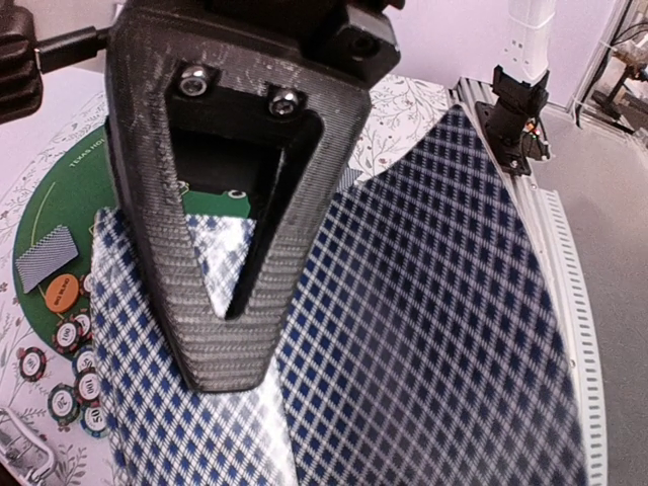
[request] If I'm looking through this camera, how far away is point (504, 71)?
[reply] 41.0 cm from the camera.
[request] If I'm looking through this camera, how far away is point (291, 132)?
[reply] 8.0 cm from the camera.
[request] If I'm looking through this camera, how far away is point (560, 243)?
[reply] 39.6 cm from the camera.
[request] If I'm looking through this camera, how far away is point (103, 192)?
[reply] 40.6 cm from the camera.
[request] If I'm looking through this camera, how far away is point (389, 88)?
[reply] 59.7 cm from the camera.
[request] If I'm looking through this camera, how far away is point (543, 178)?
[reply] 47.6 cm from the camera.
